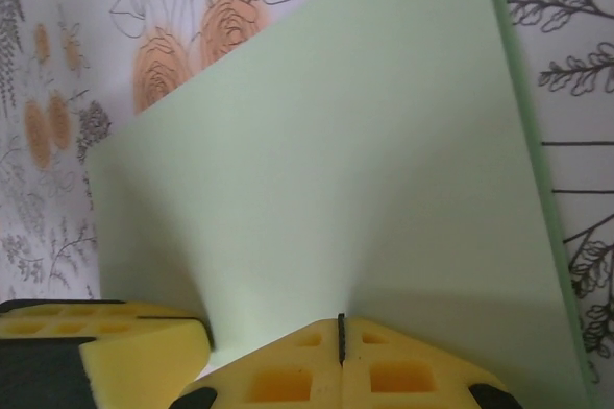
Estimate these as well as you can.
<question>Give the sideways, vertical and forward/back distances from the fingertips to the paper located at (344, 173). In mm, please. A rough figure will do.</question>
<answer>right by 1 mm, up by 34 mm and forward by 16 mm</answer>
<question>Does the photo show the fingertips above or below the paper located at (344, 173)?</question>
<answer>below</answer>
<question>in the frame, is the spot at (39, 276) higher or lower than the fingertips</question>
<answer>higher</answer>
